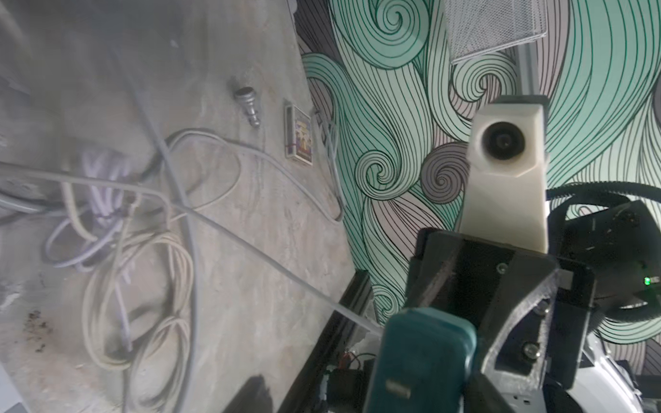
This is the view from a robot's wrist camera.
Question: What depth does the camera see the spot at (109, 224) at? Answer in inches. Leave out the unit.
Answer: 11.8

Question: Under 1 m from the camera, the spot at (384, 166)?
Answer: yep

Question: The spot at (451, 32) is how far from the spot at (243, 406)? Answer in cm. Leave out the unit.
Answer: 63.9

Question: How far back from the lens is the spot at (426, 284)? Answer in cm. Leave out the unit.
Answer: 15.0

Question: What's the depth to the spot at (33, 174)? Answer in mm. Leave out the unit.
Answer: 257

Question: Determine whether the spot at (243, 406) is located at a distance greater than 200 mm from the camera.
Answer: nope

